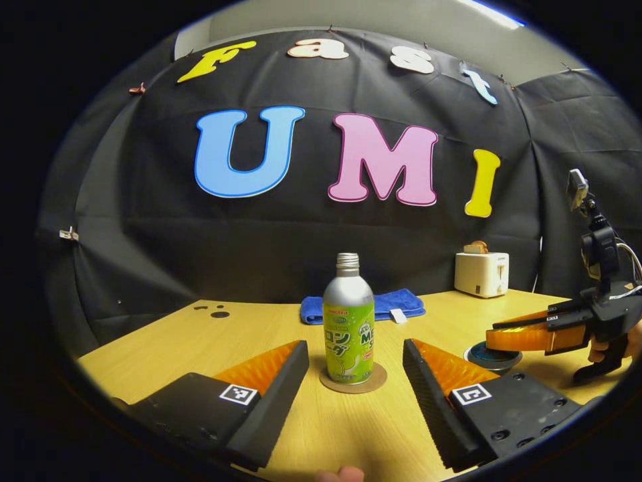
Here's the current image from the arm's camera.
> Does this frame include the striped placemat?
No.
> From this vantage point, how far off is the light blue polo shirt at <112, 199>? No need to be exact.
I don't see a light blue polo shirt.
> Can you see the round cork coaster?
Yes.
